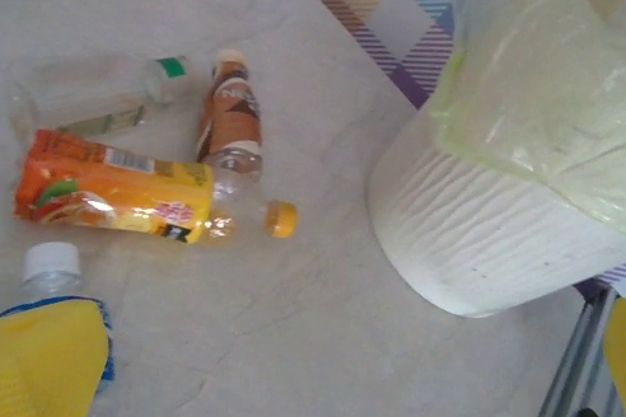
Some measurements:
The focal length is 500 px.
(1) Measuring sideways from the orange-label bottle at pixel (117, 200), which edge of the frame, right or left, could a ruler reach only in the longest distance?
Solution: right
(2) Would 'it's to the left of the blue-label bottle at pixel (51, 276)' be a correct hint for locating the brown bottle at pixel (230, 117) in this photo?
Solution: no
